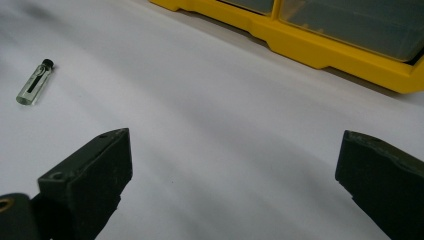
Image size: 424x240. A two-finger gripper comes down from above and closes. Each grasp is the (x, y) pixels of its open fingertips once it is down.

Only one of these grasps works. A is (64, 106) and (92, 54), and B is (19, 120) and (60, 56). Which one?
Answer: B

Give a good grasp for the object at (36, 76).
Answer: [[20, 84], [58, 83]]

